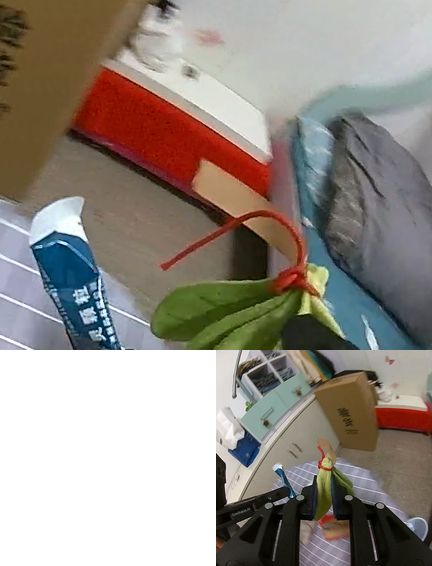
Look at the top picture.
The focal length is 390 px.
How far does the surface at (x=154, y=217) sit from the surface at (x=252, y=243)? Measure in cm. 50.1
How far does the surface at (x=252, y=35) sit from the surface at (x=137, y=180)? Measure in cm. 74.4
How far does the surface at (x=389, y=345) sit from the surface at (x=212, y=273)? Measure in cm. 74.2
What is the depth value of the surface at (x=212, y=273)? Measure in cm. 146.7
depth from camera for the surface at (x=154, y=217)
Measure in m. 1.451
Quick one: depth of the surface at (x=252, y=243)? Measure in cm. 173.0
